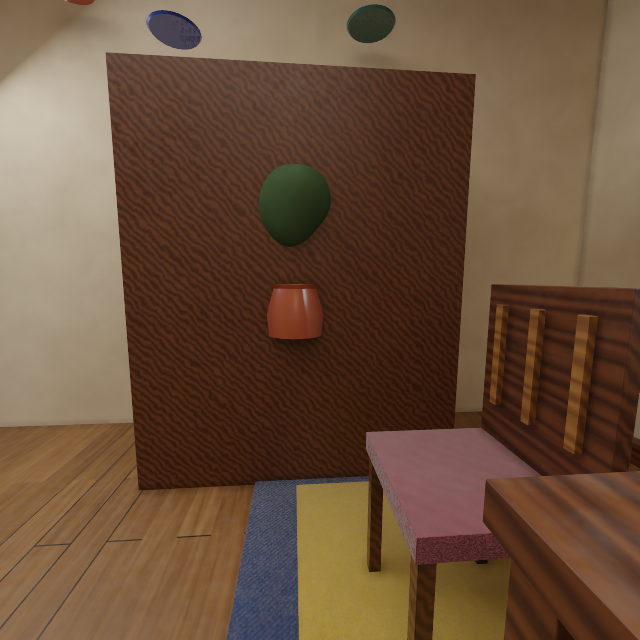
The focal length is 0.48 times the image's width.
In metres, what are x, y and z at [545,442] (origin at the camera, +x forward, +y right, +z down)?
(0.814, 0.575, 0.313)

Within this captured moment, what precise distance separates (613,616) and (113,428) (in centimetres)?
256.0

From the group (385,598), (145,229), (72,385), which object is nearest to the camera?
(385,598)

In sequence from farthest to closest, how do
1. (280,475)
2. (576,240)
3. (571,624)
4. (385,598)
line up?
1. (576,240)
2. (280,475)
3. (385,598)
4. (571,624)

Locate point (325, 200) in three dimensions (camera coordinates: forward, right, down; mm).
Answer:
(1376, 24, -515)

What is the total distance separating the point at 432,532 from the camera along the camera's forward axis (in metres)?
0.643

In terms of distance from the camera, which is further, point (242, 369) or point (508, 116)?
point (508, 116)

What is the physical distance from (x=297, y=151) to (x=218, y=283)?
2.202ft

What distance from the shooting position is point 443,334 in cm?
154.7

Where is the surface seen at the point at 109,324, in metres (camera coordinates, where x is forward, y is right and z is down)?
(2.131, -1.406, 0.030)

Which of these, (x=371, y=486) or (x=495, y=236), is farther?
(x=495, y=236)

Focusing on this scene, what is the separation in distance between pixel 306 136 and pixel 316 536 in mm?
1631

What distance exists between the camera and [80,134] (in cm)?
197.1

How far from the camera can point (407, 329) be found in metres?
1.528

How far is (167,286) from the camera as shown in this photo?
1411 mm

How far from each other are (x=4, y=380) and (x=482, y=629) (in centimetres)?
287.2

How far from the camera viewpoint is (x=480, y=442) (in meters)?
0.997

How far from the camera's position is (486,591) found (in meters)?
1.012

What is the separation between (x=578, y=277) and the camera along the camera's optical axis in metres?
2.365

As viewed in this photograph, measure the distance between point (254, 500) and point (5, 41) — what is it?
2.932m

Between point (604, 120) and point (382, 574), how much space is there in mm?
2998

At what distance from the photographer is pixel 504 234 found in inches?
89.65

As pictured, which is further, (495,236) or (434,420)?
(495,236)
